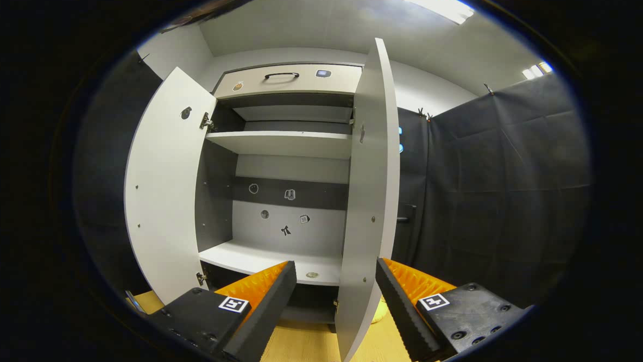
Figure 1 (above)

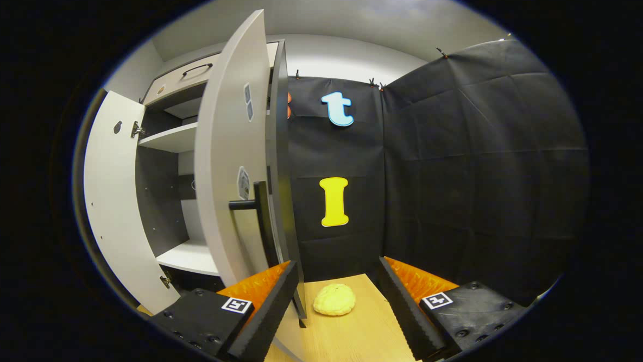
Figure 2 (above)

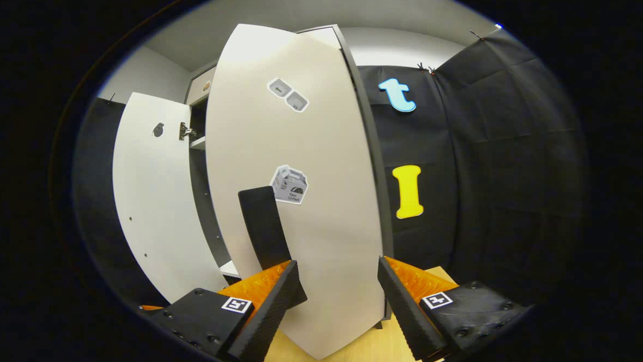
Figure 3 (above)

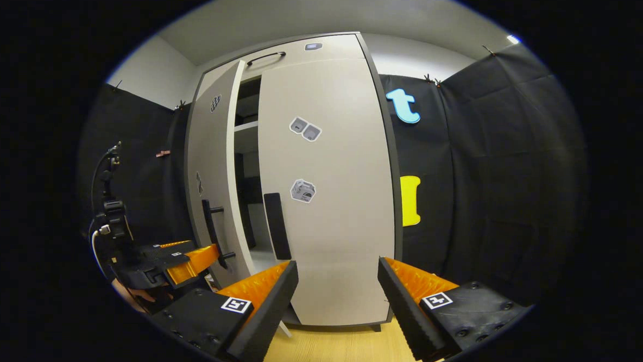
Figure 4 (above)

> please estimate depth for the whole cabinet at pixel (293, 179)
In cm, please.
30.8 centimeters
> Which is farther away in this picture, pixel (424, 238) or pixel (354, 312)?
pixel (424, 238)
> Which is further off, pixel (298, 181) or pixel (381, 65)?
pixel (381, 65)
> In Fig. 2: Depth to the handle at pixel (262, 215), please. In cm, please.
13.9 centimeters
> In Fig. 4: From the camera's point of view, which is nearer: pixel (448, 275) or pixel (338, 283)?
pixel (338, 283)
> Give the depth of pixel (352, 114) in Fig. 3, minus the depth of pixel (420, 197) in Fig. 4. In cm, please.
-60.1 centimeters
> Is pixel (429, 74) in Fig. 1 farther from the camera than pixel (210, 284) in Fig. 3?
yep
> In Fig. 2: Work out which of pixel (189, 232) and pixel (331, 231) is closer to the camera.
pixel (189, 232)
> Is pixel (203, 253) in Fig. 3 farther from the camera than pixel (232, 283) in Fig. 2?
yep
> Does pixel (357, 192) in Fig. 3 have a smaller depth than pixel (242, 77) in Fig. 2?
nope
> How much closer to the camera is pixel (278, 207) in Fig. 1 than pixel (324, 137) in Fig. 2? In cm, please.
28.3 centimeters
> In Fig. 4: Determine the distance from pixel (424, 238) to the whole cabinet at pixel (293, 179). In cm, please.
96.6 centimeters
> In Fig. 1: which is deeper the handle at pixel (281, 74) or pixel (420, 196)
pixel (420, 196)
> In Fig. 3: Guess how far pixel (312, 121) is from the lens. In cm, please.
28.5 centimeters
